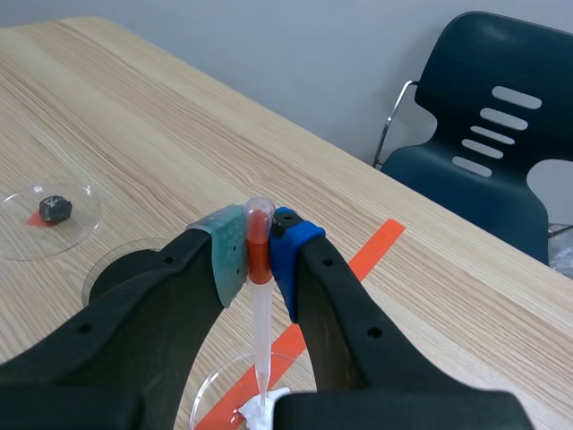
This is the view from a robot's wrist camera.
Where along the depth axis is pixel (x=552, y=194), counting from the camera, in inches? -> From the lens, pixel (x=552, y=194) is about 42.2 inches away.
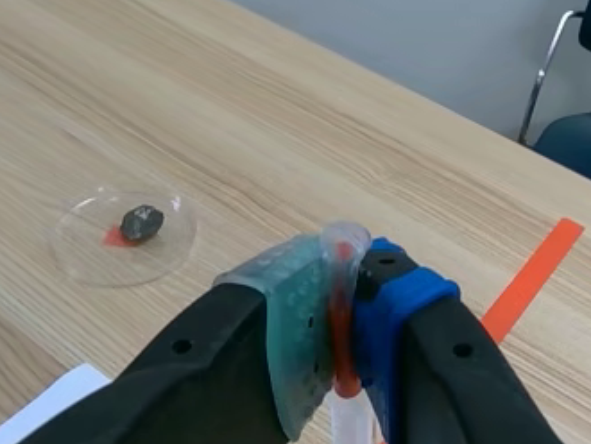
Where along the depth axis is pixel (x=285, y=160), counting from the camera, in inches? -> From the lens, pixel (x=285, y=160) is about 22.5 inches away.
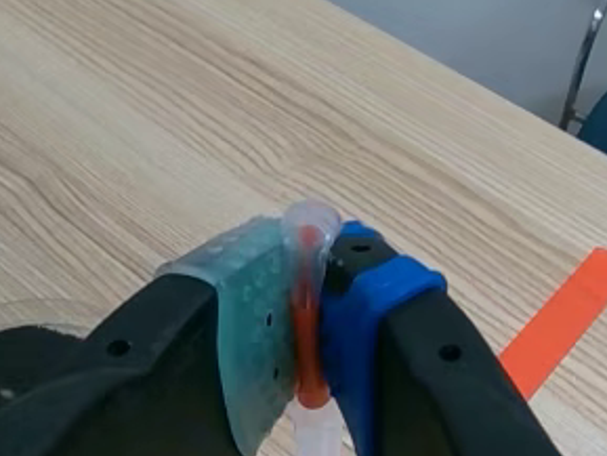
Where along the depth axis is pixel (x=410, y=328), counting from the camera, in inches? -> From the lens, pixel (x=410, y=328) is about 3.6 inches away.
